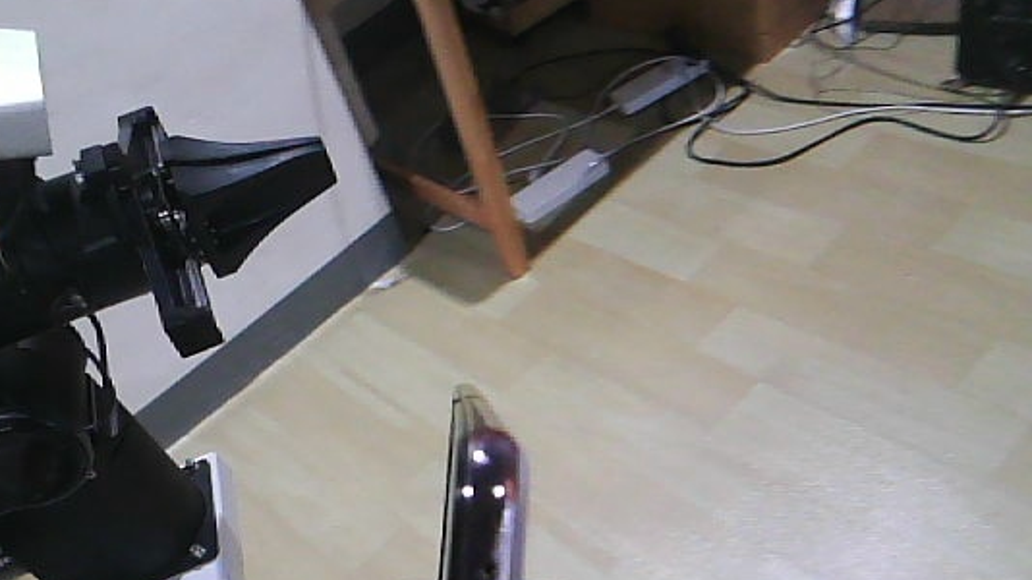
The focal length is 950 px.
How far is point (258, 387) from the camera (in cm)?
180.9
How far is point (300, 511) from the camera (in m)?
1.570
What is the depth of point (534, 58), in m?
2.307
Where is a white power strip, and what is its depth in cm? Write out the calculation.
Location: (665, 78)
Edges: (616, 105), (699, 60)
Apparent size = √((699 − 616)² + (105 − 60)²) = 94 px
Physical size ≈ 19.7 cm
Distance = focal length × physical size / apparent size = 950 × 19.7 / 94 = 199.1 cm
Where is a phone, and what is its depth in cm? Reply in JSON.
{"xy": [486, 484], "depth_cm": 10.3}
